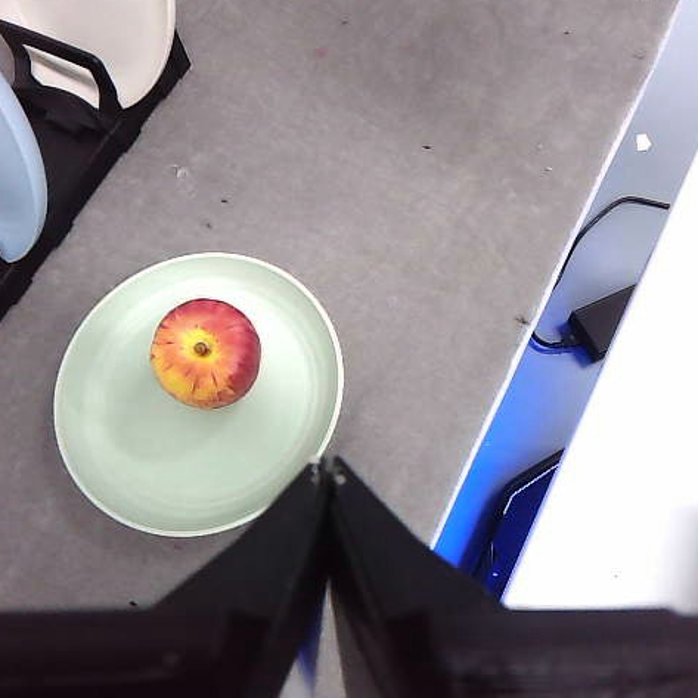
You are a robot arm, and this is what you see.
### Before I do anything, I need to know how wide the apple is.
Edge to edge, the apple spans 7.1 centimeters.

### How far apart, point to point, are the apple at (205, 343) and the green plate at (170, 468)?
The real-world distance between the apple at (205, 343) and the green plate at (170, 468) is approximately 9.4 centimeters.

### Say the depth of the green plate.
The camera depth at the green plate is 46.0 centimeters.

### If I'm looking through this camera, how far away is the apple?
Relative to the camera, the apple sits at a depth of 43.6 centimeters.

